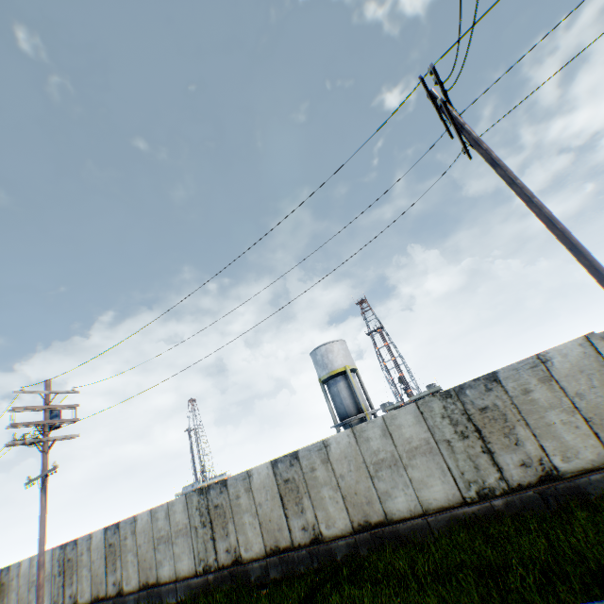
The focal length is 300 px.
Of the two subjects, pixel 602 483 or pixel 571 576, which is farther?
pixel 602 483

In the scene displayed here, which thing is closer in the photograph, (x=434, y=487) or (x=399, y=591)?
(x=399, y=591)

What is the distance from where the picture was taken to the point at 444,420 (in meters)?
9.34

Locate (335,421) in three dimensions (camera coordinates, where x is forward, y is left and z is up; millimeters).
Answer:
(29109, -3229, -11507)

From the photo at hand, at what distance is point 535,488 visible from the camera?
7.92 m

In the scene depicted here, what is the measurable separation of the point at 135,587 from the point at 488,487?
15713mm

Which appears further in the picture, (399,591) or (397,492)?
(397,492)

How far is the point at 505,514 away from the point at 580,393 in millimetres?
3810

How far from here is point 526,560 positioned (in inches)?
225

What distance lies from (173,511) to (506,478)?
13.4 m

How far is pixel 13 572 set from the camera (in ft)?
60.4

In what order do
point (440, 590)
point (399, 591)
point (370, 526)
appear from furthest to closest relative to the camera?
point (370, 526), point (399, 591), point (440, 590)

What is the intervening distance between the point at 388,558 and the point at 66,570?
18.3m

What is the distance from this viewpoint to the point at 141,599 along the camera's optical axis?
43.4ft

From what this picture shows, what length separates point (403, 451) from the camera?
967 cm

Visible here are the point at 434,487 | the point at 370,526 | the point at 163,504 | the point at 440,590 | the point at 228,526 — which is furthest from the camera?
the point at 163,504

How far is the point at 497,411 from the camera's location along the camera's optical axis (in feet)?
28.7

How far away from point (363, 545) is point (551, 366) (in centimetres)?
781

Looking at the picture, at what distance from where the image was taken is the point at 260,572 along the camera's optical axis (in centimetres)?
1095

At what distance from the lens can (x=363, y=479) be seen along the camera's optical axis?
32.9 feet

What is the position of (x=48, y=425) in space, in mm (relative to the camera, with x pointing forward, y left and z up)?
(12422, 10423, -5066)

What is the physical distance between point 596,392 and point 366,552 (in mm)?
8029

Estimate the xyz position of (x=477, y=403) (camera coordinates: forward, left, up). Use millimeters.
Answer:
(9023, -5231, -3031)
